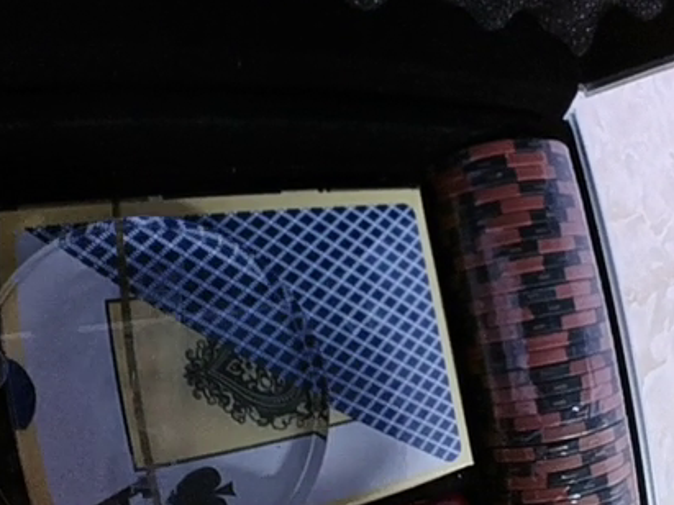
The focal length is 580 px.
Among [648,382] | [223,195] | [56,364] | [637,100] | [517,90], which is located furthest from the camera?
[637,100]

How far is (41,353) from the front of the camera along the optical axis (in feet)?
0.285

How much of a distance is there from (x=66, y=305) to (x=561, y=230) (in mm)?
102

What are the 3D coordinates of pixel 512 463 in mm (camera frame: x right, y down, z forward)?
(38, 47, 119)

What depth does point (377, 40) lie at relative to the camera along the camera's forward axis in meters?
0.114

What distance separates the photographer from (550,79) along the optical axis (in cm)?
13.9

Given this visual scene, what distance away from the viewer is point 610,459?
0.375 ft

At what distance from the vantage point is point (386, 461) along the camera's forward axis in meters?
0.112

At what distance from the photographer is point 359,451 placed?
110 millimetres

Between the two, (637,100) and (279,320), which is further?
(637,100)

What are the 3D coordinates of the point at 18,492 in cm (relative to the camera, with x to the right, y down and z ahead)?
(-5.3, 3.8, 8.0)

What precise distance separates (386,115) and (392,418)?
62mm

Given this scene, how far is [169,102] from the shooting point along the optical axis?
96 millimetres

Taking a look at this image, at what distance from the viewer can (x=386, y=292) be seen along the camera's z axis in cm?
12.0

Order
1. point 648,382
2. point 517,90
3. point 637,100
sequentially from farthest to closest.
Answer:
point 637,100 > point 648,382 > point 517,90

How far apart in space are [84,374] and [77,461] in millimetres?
14

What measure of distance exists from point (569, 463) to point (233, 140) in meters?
0.096

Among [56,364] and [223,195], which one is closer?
[56,364]

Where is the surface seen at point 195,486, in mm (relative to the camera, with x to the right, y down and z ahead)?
(-25, 40, 93)

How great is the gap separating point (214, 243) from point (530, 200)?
0.069 meters

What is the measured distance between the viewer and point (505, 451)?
0.395ft

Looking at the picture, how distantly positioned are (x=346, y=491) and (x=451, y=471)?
0.095ft

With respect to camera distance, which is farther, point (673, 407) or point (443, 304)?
point (673, 407)
